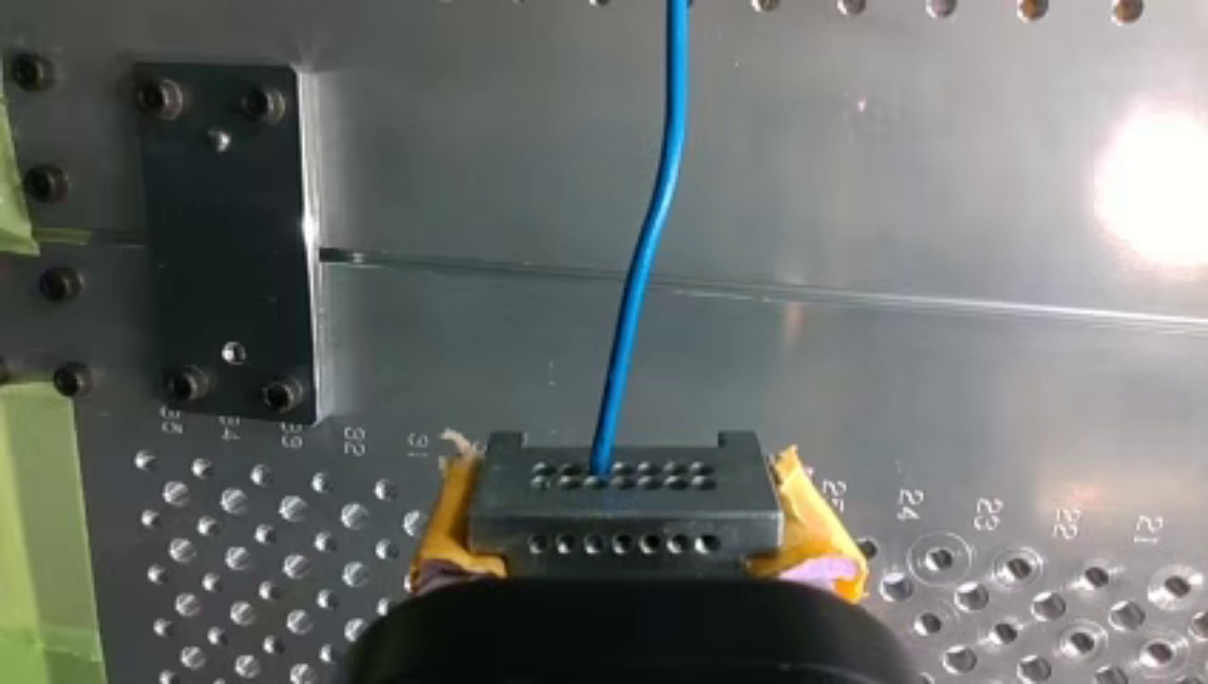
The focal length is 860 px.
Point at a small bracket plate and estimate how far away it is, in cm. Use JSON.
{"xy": [220, 112], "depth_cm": 23.1}
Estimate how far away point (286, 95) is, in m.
0.226
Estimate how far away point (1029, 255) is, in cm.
21.0
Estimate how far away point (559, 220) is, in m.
0.228
